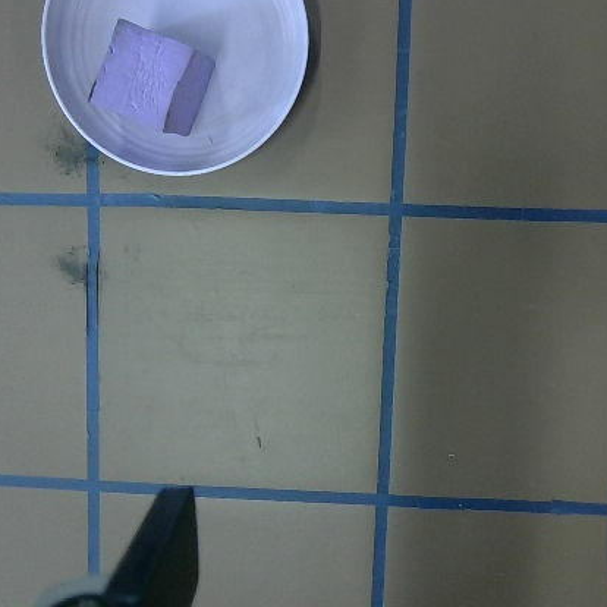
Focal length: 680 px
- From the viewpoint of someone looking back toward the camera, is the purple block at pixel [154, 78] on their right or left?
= right
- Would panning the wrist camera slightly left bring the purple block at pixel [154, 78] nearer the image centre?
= yes
